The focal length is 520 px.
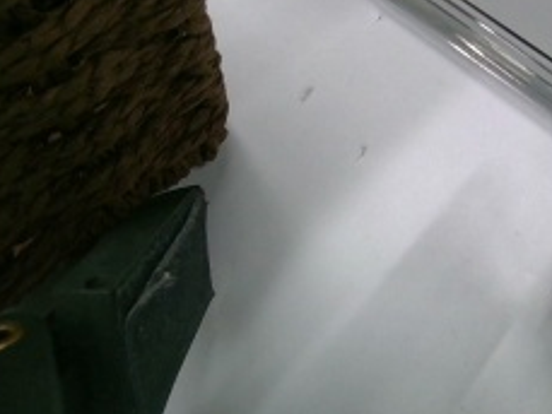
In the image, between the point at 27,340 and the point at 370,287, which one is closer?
the point at 27,340

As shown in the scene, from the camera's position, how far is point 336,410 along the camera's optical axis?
103mm

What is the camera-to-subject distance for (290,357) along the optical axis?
0.352ft

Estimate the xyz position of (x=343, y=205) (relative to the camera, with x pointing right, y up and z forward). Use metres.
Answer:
(0.016, 0.000, 0.122)

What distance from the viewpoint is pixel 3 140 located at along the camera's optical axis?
0.086 meters

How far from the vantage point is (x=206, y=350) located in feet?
0.358

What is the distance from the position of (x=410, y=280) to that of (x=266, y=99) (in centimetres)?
5.9

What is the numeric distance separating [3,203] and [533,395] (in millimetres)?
105

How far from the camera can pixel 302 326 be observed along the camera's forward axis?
0.110m

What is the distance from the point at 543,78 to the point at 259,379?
0.107m

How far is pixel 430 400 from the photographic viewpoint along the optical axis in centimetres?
10.2

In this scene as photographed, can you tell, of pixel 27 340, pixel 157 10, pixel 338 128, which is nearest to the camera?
pixel 27 340

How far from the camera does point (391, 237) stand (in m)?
0.118

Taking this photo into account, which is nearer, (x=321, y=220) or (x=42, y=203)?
(x=42, y=203)

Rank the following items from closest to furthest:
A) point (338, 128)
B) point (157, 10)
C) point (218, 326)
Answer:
point (157, 10)
point (218, 326)
point (338, 128)

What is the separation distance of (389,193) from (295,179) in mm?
23

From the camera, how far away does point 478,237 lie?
0.116 meters

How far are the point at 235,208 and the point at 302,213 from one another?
0.051ft

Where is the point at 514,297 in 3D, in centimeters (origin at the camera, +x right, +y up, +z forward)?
(5.2, -2.0, 11.0)

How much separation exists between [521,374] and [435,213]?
3.9 cm

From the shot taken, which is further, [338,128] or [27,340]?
[338,128]

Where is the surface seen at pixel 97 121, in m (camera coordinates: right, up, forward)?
(-0.031, 0.015, 0.094)

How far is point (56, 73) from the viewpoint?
0.082 meters
